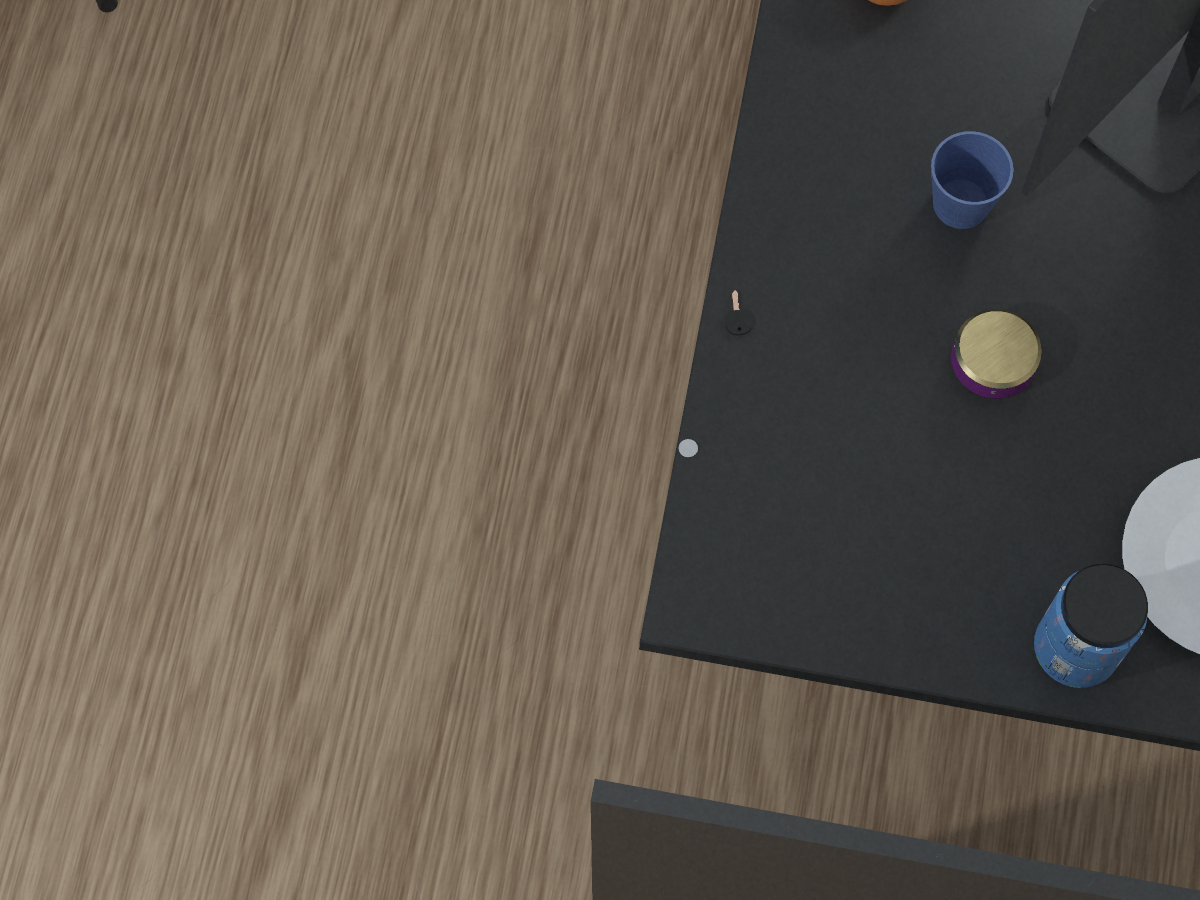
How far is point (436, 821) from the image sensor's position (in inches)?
115.09

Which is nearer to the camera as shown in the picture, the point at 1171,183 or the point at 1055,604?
the point at 1055,604

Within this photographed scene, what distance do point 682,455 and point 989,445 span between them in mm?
302

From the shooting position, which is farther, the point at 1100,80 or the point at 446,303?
the point at 446,303

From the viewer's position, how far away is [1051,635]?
7.196 ft

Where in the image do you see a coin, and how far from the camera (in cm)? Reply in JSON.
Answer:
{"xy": [688, 448], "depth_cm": 234.5}

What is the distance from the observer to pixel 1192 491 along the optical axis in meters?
2.320

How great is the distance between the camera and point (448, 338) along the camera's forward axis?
3.151 m

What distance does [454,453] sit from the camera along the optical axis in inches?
121.81

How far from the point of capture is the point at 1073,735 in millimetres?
2961

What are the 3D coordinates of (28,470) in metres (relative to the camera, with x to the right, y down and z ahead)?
(-0.738, 0.026, 3.086)

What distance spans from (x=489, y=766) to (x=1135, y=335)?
3.308 ft

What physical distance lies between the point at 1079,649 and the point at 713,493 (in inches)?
15.41

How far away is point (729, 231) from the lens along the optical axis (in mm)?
2431

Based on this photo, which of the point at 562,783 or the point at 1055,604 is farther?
the point at 562,783

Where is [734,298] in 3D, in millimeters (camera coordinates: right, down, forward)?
(135, -152, 2401)

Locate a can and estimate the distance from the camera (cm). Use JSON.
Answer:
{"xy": [996, 354], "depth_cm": 234.5}

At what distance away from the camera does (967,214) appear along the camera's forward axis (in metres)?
2.385

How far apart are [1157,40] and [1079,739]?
1.026 metres
